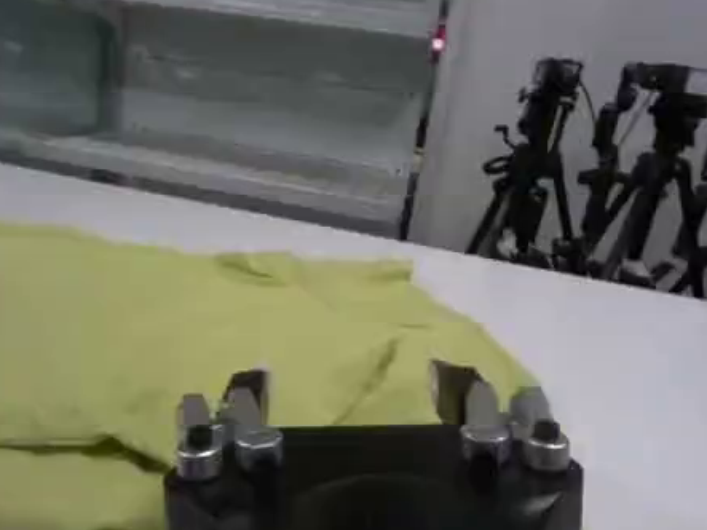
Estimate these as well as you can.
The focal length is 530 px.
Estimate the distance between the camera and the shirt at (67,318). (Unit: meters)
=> 0.353
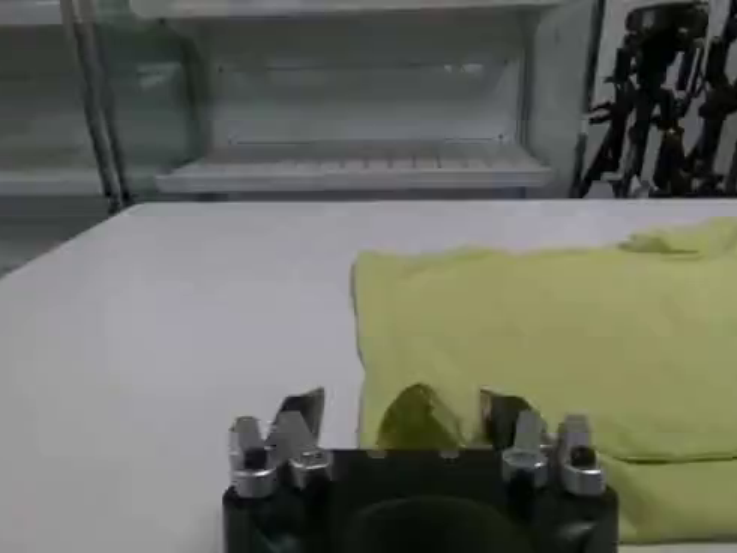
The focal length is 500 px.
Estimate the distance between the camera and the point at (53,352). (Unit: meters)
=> 0.349
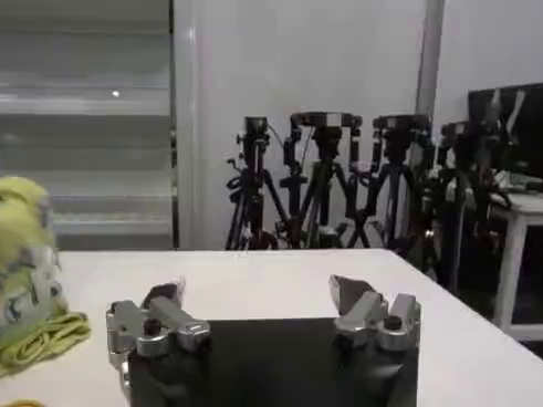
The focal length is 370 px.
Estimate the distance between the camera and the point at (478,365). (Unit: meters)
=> 0.371
